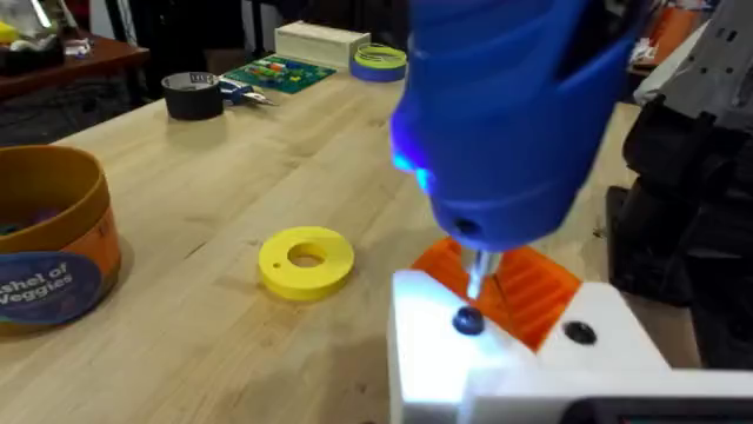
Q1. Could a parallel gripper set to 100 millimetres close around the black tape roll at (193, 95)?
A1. yes

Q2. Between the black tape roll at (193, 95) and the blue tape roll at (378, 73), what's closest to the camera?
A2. the black tape roll

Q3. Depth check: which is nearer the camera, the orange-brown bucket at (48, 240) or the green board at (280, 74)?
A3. the orange-brown bucket

